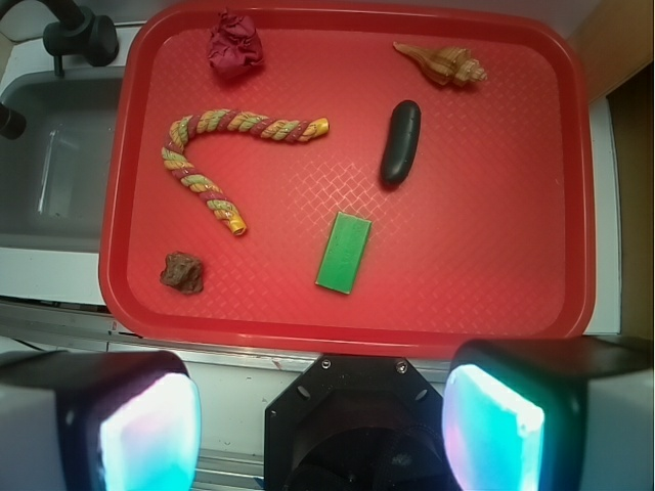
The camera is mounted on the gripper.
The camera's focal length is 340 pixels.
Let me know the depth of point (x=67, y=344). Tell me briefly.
Approximately 0.301 meters.
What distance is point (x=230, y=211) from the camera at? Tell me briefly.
It's 0.282 meters away.
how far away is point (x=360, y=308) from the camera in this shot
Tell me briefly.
Its depth is about 0.287 meters.
